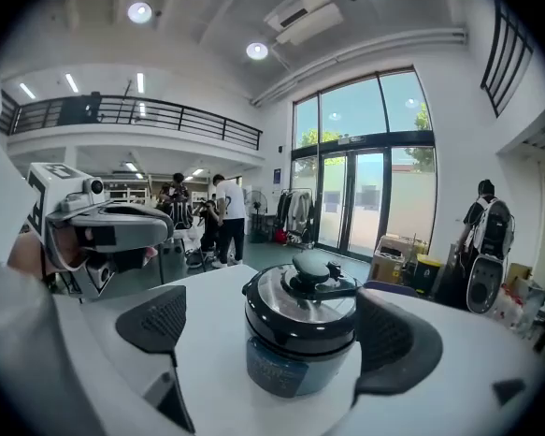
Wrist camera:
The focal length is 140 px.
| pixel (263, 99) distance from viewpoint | 16.5 feet |
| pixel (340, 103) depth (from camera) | 11.2 feet |
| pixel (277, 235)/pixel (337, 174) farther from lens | pixel (277, 235) |
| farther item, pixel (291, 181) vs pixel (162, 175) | pixel (162, 175) |
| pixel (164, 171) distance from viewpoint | 19.2 feet |
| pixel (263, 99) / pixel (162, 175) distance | 19.7 feet |
